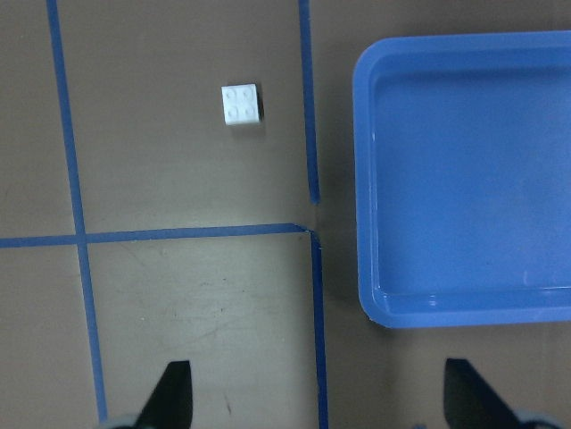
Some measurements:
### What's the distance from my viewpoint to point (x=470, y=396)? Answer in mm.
Its depth is about 124 millimeters.

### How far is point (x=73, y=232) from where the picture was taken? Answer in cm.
It's roughly 42.4 centimeters from the lens.

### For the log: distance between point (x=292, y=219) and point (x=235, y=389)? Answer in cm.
I'd say 19.7 centimeters.

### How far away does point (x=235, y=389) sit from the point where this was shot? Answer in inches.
It's about 17.7 inches away.

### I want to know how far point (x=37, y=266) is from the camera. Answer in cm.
It's about 43.0 centimeters away.

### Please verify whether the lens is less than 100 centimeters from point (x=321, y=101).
Yes

